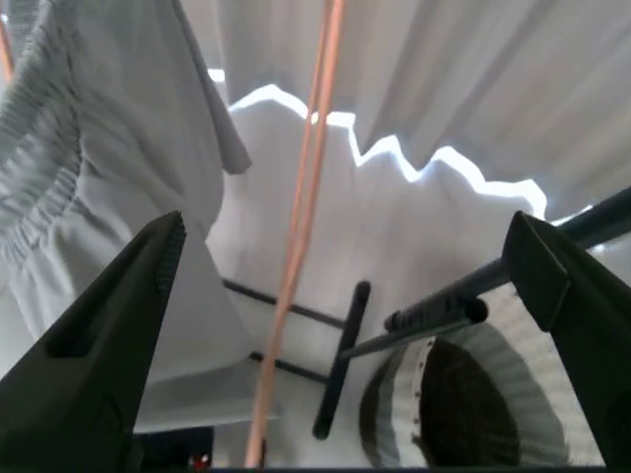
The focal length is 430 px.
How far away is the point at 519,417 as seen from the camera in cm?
90.8

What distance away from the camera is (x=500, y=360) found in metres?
0.91

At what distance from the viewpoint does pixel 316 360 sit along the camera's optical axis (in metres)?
1.10

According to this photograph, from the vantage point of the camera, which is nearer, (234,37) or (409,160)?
(234,37)

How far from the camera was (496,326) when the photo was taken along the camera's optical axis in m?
0.86

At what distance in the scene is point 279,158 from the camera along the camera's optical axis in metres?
1.28

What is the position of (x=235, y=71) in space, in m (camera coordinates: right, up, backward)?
(-0.225, 0.473, -1.208)

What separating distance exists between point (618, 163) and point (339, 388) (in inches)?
35.75

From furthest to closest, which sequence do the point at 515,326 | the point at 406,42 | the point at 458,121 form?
1. the point at 458,121
2. the point at 406,42
3. the point at 515,326

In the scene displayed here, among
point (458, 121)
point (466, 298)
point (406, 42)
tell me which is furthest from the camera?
point (458, 121)

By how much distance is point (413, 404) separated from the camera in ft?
2.13

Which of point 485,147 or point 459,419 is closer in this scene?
point 459,419

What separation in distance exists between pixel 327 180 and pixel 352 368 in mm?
542

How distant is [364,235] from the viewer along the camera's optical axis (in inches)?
48.36

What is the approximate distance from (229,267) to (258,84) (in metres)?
0.56

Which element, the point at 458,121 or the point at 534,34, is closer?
the point at 534,34

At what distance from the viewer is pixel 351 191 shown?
1.27 meters

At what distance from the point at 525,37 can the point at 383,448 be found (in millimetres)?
891

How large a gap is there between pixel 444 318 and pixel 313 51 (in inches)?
34.60

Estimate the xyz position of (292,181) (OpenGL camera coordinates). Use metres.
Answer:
(-0.066, 0.163, -1.262)

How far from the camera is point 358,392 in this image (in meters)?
1.08

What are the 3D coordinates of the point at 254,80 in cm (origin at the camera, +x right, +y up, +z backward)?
(-18.0, 46.5, -125.8)

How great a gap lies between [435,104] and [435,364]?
0.66 meters
